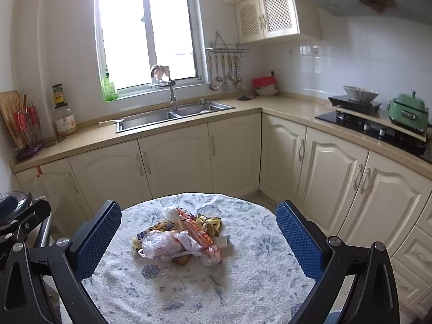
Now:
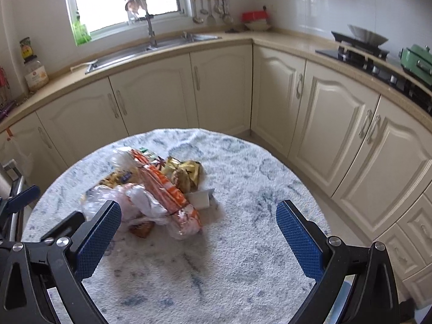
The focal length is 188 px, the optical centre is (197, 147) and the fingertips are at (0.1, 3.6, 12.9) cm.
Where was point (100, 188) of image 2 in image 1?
[155, 232]
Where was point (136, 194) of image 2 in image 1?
[183, 236]
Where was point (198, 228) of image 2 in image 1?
[220, 259]
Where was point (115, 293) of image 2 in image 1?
[160, 302]
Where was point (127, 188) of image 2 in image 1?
[173, 233]
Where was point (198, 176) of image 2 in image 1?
[220, 227]
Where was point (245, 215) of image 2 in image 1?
[251, 252]
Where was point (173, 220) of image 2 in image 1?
[205, 253]
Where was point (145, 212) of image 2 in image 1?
[187, 248]
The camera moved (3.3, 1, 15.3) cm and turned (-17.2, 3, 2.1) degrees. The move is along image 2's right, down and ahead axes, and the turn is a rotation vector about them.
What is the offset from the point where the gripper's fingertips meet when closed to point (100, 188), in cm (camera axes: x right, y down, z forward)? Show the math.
Same point in image 1: (155, 232)
Lens distortion: too large to triangulate
Depth ≈ 23.6 cm
Right of the camera ≈ -13.6 cm
Down from the camera ≈ 5.7 cm
Offset = (right, down, depth) - fingertips = (-13.6, 5.7, 23.6) - (0.1, 3.6, 12.9) = (-13.7, 2.1, 10.7) cm
Is that point where the fingertips would close? no
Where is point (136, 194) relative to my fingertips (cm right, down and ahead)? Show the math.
Same point in image 1: (183, 236)
Lens distortion: small
Corrected for the turn = (183, 236) rotated by (17.2, -3, -2.1) degrees = (177, 175)
Parallax in x = 177 - 136 = 41 px
Pixels from centre = 177 - 197 = -20 px
Depth = (focal length × move right - pixels from centre × move ahead) / parallax = (188 × 3.3 - (-20) × 15.3) / 41 = (620.4 - (-306)) / 41 = 926.4 / 41 = 22.6 cm
Right of the camera ≈ -7.7 cm
Down from the camera ≈ 6.0 cm
Offset = (right, down, depth) - fingertips = (-7.7, 6.0, 22.6) - (0.1, 3.6, 12.9) = (-7.8, 2.4, 9.7) cm
Is that point where the fingertips would close? no
